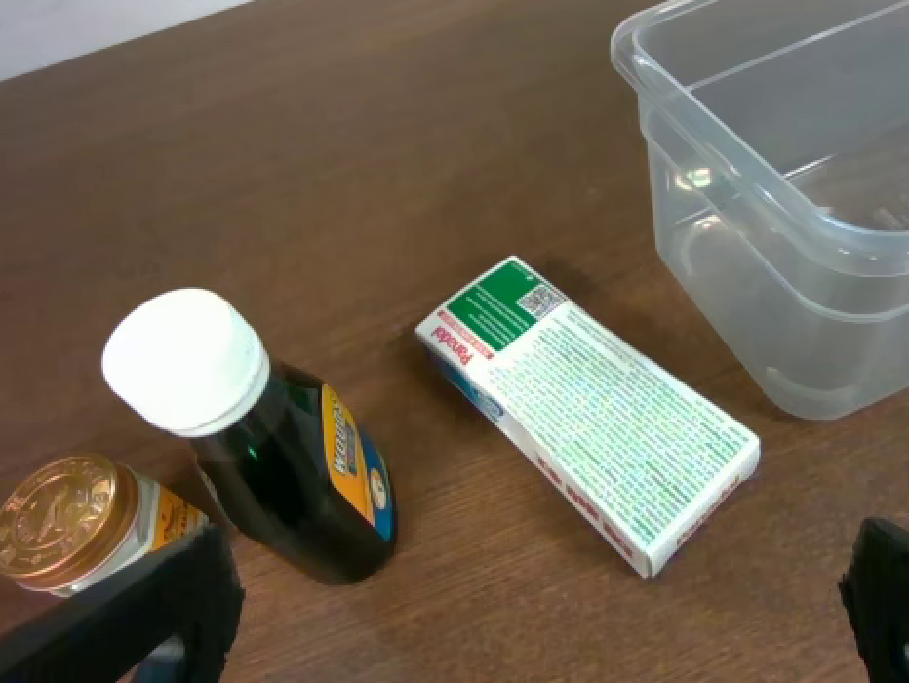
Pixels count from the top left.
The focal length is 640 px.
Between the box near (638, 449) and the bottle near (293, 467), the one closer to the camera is the bottle.
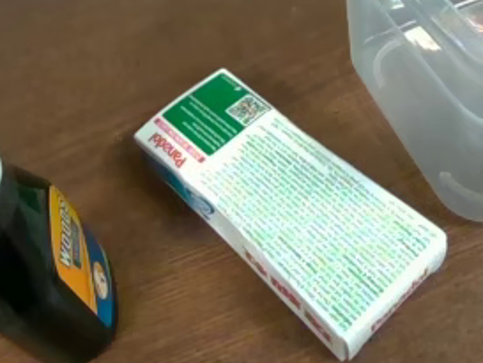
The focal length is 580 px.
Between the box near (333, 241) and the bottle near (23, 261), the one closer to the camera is the bottle.
